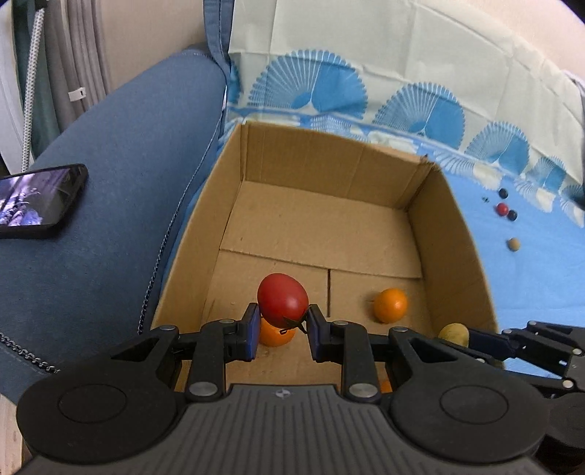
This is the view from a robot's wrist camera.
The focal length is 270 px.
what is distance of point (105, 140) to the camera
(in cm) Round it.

It's about 24 cm away.

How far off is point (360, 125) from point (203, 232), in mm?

I get 506 mm.

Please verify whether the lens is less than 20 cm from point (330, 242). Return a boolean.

false

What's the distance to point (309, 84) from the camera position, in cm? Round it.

About 53 cm from the camera.

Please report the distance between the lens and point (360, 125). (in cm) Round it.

It's roughly 59 cm from the lens.

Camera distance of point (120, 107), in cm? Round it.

I'd say 29 cm.

